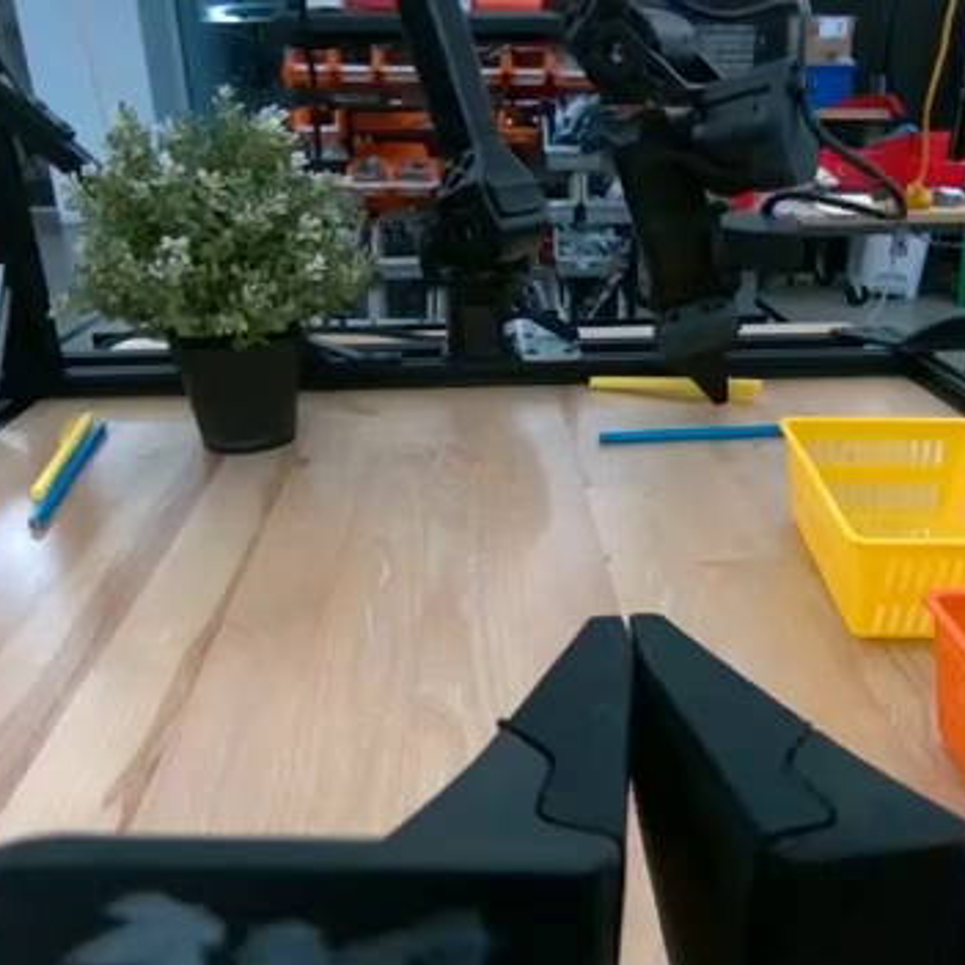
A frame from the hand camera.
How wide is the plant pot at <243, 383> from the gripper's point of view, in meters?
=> The real-world width of the plant pot at <243, 383> is close to 0.071 meters.
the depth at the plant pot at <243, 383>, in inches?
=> The plant pot at <243, 383> is at a depth of 22.6 inches.
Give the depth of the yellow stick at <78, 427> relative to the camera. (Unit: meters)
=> The z-distance from the camera to the yellow stick at <78, 427> is 0.635 meters.
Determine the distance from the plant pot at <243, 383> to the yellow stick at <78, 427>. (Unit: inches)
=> The distance from the plant pot at <243, 383> to the yellow stick at <78, 427> is 6.1 inches.
